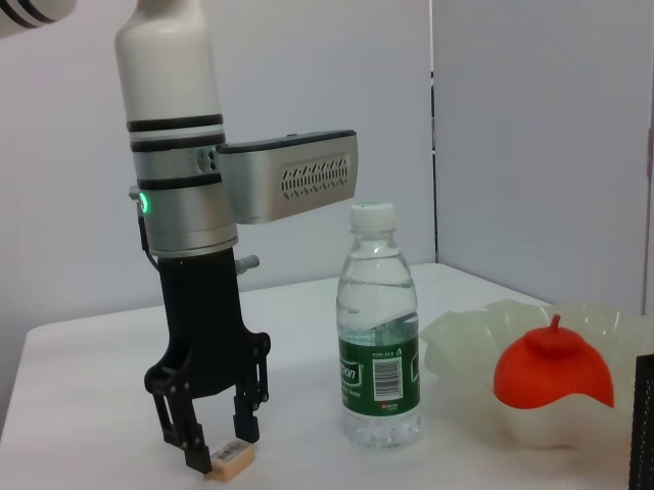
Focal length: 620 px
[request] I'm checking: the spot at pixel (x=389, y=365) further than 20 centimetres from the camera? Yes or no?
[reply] Yes
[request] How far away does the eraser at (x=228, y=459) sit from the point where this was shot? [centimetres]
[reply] 43.2
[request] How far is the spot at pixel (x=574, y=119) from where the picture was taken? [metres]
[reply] 0.687
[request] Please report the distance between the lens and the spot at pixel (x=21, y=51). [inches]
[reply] 29.7
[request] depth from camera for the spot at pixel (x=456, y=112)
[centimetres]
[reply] 89.7
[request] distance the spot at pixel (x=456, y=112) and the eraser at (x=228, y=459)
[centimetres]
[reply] 62.9
